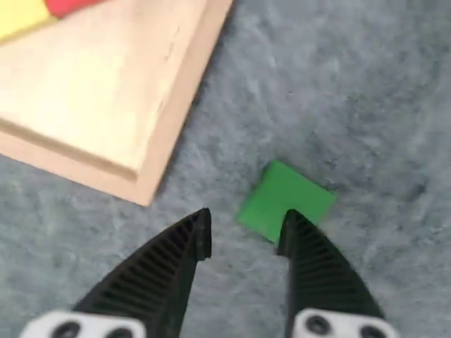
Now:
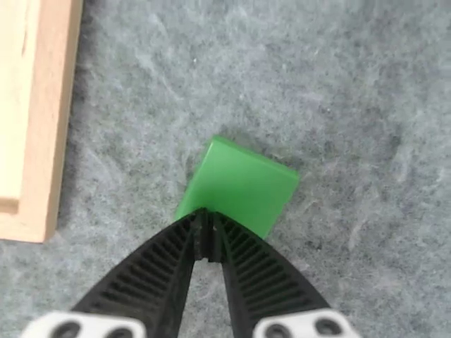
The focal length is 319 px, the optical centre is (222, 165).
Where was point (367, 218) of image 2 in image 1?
[383, 241]
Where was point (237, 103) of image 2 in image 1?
[312, 134]
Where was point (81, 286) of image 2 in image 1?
hidden
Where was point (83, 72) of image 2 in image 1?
[204, 85]
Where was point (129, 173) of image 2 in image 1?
[217, 167]
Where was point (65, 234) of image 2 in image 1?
[158, 202]
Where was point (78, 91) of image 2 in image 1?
[197, 98]
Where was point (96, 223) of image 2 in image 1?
[182, 198]
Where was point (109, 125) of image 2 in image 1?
[213, 129]
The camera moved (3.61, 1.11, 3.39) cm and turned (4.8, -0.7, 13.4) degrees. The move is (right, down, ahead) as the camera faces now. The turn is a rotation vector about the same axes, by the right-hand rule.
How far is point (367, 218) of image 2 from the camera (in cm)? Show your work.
In image 1: (383, 241)
Lens distortion: small
With the camera's turn undone = (383, 241) rotated by (-4.8, 0.7, -13.4) degrees = (408, 229)
Parallax in x = 408 - 367 = 41 px
Pixels from centre = 408 - 222 = 186 px
Depth = (focal length * move right - pixels from centre * move ahead) / parallax = (319 * 3.61 - 186 * 3.39) / 41 = (1151.59 - 630.54) / 41 = 521.05 / 41 = 12.7 cm
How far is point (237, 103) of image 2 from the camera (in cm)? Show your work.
In image 1: (312, 134)
Lens distortion: small
With the camera's turn undone = (312, 134) rotated by (-4.8, 0.7, -13.4) degrees = (309, 140)
Parallax in x = 309 - 237 = 72 px
Pixels from centre = 309 - 222 = 87 px
Depth = (focal length * move right - pixels from centre * move ahead) / parallax = (319 * 3.61 - 87 * 3.39) / 72 = (1151.59 - 294.93) / 72 = 856.66 / 72 = 11.9 cm
